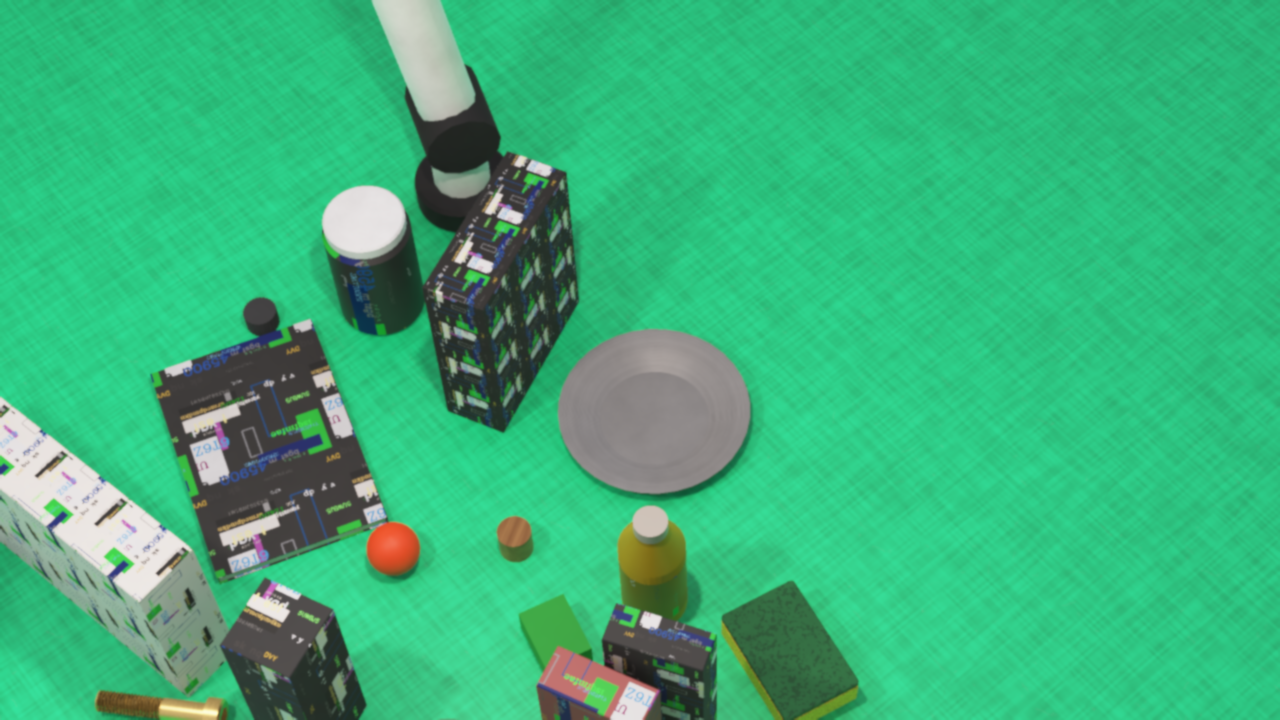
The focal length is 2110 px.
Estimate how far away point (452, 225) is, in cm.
212.8
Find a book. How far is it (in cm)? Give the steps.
Location: (267, 451)
Edge pixels: (185, 479), (350, 422)
Apparent size = √((350 − 185)² + (479 − 422)²) = 175 px
Real size ≈ 16.3 cm
Depth = focal length × real size / apparent size = 2110 × 16.3 / 175 = 196.5 cm
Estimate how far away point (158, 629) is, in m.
1.762
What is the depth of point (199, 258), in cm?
213.5
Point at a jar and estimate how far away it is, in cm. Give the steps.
Location: (373, 260)
Edge pixels: (331, 271), (415, 249)
Apparent size = √((415 − 331)² + (271 − 249)²) = 87 px
Real size ≈ 8.2 cm
Depth = focal length × real size / apparent size = 2110 × 8.2 / 87 = 198.9 cm
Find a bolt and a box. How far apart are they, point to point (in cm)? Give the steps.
Bolt: at (161, 707), depth ≈ 184.4 cm
Box: at (503, 291), depth ≈ 186.7 cm
Difference in the image plane ≈ 47.0 cm
Depth difference = 186.7 − 184.4 = 2.3 cm
Distance = √(difference in the image plane² + depth difference²) = √(47.0² + 2.3²) = 47.1 cm
